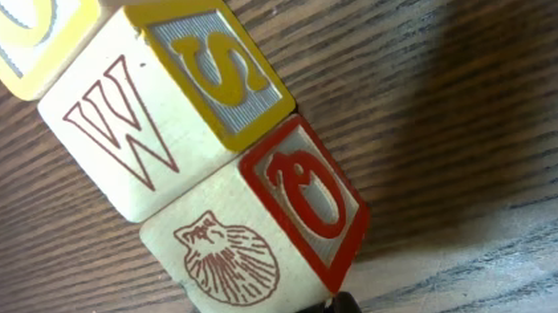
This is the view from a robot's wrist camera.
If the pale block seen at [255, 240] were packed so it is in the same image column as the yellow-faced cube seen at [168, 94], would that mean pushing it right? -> No.
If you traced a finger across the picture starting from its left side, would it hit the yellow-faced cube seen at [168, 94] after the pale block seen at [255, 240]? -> No.
